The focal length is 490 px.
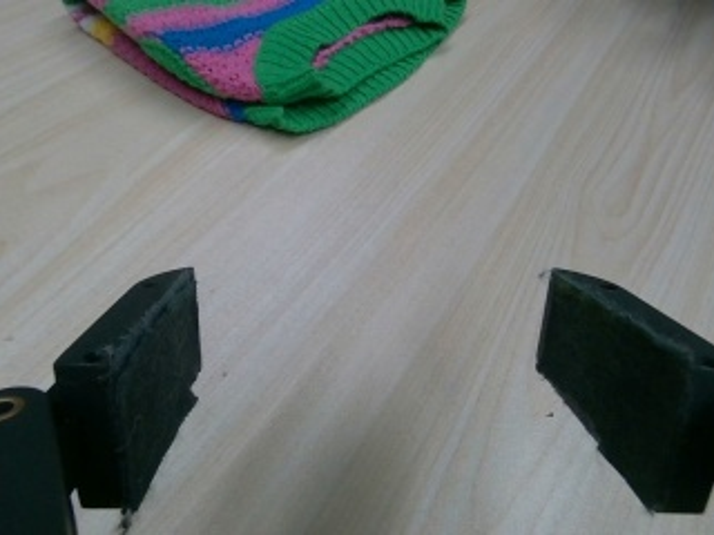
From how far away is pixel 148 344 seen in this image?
0.234 ft

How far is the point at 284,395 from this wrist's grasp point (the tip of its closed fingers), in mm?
46

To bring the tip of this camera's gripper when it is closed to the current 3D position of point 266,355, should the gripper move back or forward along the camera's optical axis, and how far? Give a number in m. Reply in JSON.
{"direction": "forward", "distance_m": 0.031}

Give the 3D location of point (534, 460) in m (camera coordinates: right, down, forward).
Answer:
(0.050, 0.054, 0.139)

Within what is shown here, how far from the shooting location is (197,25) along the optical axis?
0.639 ft

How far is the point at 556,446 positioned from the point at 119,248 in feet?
0.490

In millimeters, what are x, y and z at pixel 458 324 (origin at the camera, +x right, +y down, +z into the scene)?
(33, 18, 159)

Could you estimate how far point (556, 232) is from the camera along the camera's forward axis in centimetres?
18.5

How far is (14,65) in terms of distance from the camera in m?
0.198

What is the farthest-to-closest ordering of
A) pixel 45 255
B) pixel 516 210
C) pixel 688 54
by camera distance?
pixel 688 54
pixel 516 210
pixel 45 255

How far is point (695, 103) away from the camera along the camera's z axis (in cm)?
24.0

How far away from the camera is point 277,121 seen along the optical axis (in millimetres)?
190

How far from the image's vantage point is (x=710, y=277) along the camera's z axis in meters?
0.183

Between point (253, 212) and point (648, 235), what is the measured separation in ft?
0.490

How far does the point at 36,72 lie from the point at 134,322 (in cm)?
18.7

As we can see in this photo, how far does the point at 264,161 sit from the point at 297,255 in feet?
0.148

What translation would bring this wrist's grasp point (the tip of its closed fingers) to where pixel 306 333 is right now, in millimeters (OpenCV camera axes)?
(-19, 13, 37)

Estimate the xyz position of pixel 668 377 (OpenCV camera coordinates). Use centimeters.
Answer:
(4.4, 1.6, 7.0)

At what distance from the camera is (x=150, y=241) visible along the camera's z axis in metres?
0.161

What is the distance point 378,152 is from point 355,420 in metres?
0.108

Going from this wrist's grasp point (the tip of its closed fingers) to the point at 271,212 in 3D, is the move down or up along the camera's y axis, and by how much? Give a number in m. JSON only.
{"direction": "up", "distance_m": 0.027}

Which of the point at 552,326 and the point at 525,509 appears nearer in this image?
the point at 552,326

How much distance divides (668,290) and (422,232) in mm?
89

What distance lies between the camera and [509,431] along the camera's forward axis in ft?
0.468

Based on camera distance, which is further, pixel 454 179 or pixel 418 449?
pixel 454 179

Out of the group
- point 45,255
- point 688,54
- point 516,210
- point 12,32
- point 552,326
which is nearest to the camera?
point 552,326
